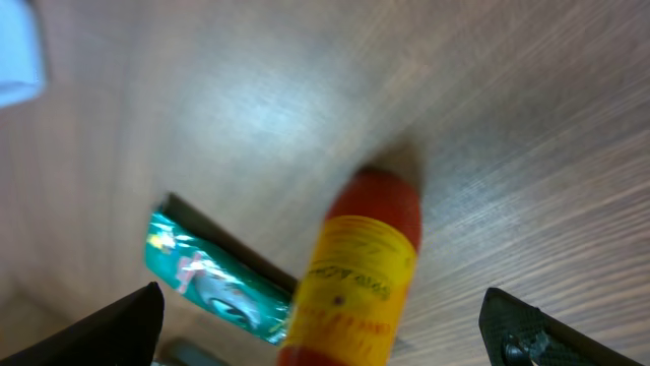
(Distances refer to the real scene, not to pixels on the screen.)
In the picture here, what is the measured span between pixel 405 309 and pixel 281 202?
0.498 ft

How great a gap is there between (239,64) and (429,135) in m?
0.125

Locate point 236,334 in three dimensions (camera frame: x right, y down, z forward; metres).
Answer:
(-0.124, 0.222, 0.475)

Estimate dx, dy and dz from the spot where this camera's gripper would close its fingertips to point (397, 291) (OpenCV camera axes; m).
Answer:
(0.039, 0.022, 0.076)

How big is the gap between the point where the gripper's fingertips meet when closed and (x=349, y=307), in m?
0.067

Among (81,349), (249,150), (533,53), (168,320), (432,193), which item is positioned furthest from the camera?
(168,320)

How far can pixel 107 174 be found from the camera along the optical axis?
0.333 metres

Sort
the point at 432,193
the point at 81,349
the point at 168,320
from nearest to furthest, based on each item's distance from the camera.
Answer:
the point at 81,349, the point at 432,193, the point at 168,320

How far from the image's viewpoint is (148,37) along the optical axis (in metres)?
0.216

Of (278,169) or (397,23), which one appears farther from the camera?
(278,169)

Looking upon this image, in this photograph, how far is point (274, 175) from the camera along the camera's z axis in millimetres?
255

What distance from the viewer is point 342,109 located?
20.1 cm

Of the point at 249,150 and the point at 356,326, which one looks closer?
the point at 356,326

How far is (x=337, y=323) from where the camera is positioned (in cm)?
15.3

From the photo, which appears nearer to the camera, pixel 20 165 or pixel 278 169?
pixel 278 169

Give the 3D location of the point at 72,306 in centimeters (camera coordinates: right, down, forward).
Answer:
(-52.7, 26.4, 68.9)

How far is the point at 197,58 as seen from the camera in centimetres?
21.4

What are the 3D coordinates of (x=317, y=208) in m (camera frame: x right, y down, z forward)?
(-0.004, 0.021, 0.261)

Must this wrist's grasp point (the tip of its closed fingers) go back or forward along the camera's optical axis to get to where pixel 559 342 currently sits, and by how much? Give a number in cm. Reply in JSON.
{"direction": "back", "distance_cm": 3.0}

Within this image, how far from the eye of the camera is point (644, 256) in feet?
0.632

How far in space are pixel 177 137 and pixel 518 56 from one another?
23.9cm

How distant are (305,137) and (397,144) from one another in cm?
6.2

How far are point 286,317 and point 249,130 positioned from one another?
0.215m

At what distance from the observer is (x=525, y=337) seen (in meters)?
0.074

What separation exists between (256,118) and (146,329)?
0.538 ft

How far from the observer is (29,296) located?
772mm

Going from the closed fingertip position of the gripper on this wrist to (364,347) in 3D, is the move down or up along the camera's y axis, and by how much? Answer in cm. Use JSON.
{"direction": "down", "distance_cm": 4.1}
